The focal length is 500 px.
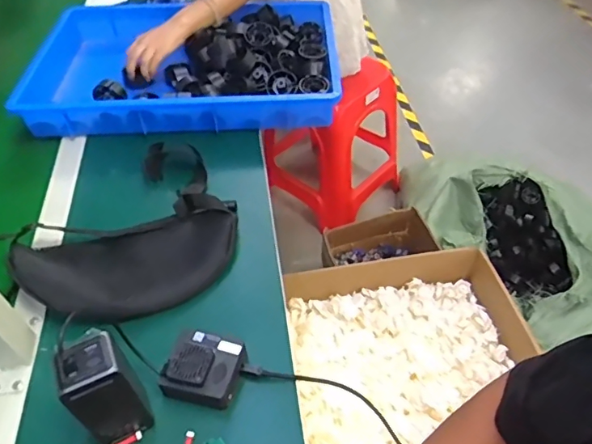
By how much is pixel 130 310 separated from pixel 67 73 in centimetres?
66.2

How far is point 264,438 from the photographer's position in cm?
52.1

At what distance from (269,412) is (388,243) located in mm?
913

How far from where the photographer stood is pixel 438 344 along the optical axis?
1.063 metres

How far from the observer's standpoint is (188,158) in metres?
0.805

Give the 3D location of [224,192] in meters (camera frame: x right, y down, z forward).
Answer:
(-0.109, -0.046, 0.772)

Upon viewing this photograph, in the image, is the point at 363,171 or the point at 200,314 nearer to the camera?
the point at 200,314

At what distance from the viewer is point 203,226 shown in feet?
2.312

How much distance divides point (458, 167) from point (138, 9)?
101.0 centimetres

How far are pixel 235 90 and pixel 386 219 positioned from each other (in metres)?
0.637

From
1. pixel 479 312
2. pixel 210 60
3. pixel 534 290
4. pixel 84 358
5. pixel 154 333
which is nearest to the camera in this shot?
pixel 84 358

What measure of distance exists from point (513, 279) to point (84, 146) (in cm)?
115.4

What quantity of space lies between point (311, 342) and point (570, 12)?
219.0 cm

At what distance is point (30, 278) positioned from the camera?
624 millimetres

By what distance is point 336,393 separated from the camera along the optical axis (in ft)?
3.310

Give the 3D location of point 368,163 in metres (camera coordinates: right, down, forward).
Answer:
(0.278, -0.223, 1.895)

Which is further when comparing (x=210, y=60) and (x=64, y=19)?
(x=64, y=19)

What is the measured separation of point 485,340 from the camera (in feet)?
3.391

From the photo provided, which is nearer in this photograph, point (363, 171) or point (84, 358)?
point (84, 358)

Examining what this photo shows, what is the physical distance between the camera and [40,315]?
644mm

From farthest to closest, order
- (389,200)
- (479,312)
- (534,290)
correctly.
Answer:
(389,200) → (534,290) → (479,312)

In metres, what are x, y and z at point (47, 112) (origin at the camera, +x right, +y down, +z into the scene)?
(-0.417, -0.184, 0.858)

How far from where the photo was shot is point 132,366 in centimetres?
54.9
